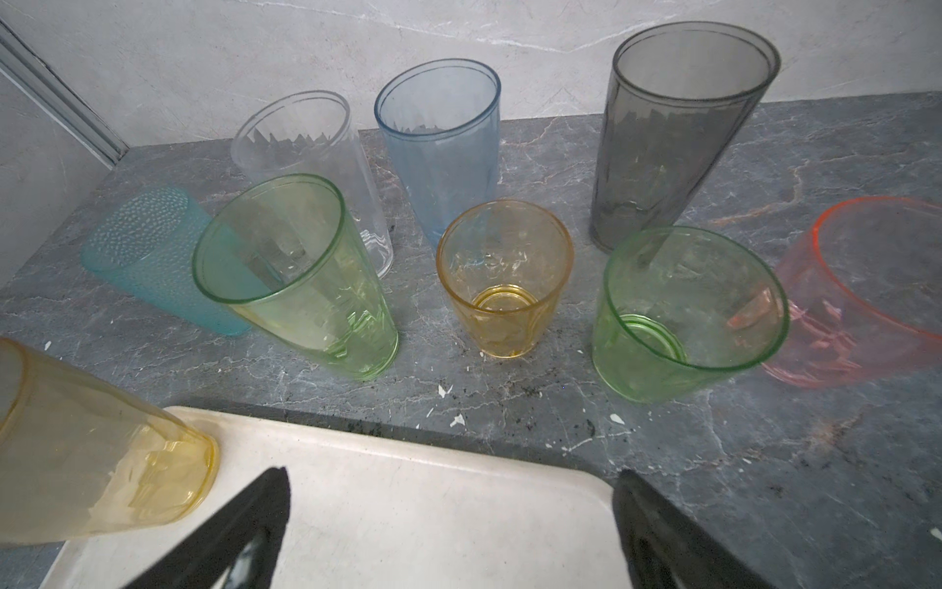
Operator: is the gripper right of the short green tumbler at pixel 279,256
Yes or no?
Robot: Yes.
Operator: Figure out whether the tray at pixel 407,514 lies left or right of the hand. Reply in plain English.
Robot: Pretty sure it's left.
Operator: Checking: how far is the tray from my camera right now? Give it in m. Roughly is fine. Reply in plain English.
Robot: Depth: 0.22 m.
Operator: Please estimate how far the short green tumbler at pixel 279,256 lies ahead of the gripper tips along its pointing axis. Give it in m. Roughly is fine. Reply in plain English.
Robot: The short green tumbler at pixel 279,256 is 0.14 m ahead.
